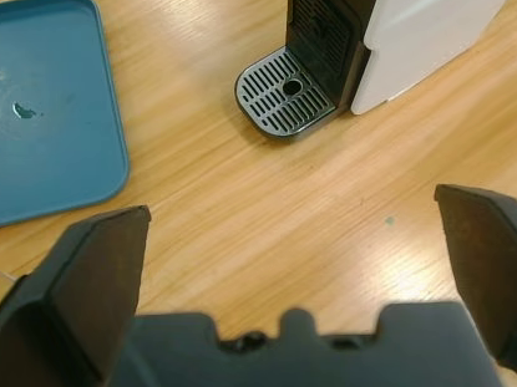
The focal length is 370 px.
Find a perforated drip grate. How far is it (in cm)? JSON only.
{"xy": [278, 95], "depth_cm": 35.3}
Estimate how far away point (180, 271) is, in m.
0.332
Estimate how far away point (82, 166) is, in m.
0.347
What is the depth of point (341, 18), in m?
0.268
